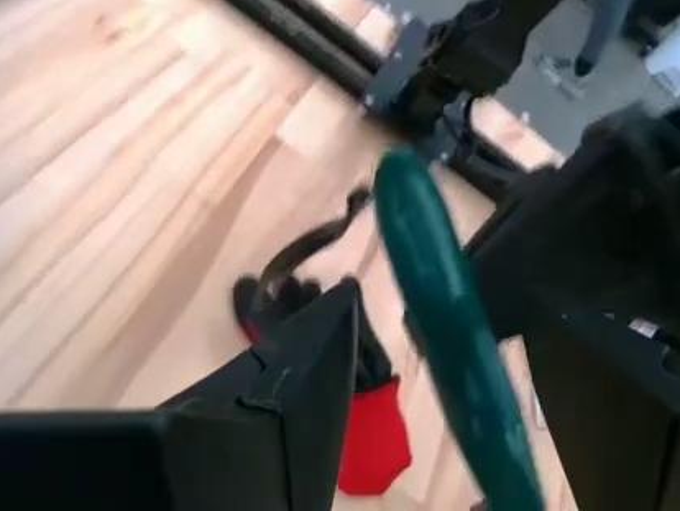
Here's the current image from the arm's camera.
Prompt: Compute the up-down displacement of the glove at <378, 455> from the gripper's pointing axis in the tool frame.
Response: down by 23.6 centimetres

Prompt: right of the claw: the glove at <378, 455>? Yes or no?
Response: no

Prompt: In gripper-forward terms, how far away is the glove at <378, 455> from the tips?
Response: 20.6 centimetres

